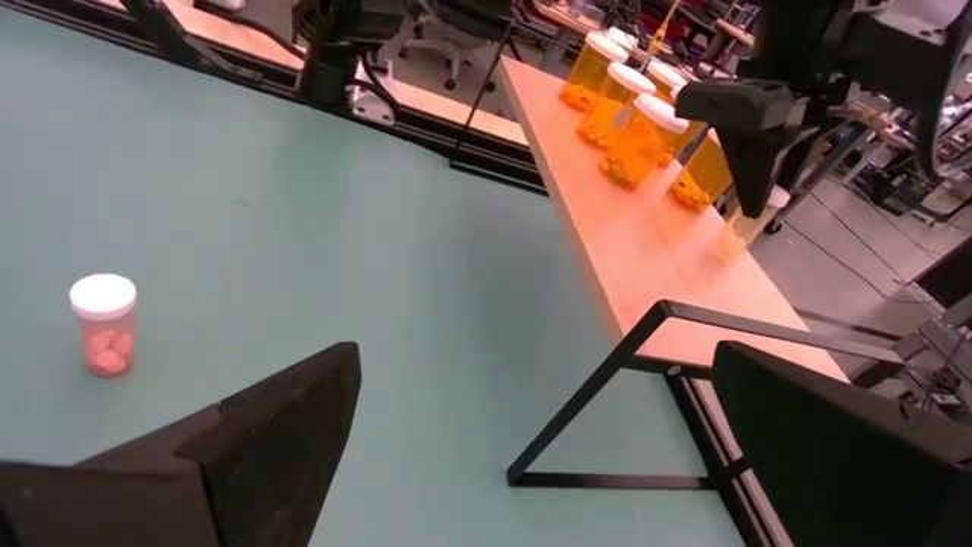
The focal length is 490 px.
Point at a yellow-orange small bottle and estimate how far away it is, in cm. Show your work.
Position in the image: (626, 84)
Edge pixels: (596, 146), (635, 71)
Size in the image = √((635 − 596)² + (146 − 71)²) = 85 px
Actual size ≈ 7.0 cm
Distance = focal length × actual size ÷ size in the image = 490 × 7.0 ÷ 85 = 40.4 cm
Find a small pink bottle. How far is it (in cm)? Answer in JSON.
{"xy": [102, 290], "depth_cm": 24.3}
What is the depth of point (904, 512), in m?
0.06
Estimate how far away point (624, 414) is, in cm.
42.8
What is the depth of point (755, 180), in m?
0.33
